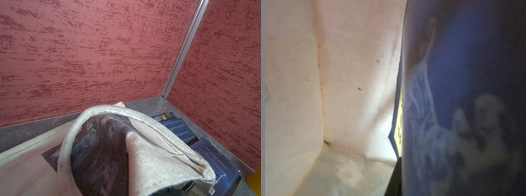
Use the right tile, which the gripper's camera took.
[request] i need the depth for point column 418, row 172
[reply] 72 millimetres.
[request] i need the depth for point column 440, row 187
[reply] 62 millimetres.
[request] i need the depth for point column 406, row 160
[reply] 81 millimetres.
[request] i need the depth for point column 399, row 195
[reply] 69 millimetres.
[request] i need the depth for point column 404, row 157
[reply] 83 millimetres.
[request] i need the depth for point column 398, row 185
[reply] 73 millimetres.
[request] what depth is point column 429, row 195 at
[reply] 66 millimetres.
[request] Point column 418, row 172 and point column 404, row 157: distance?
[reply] 13 millimetres.
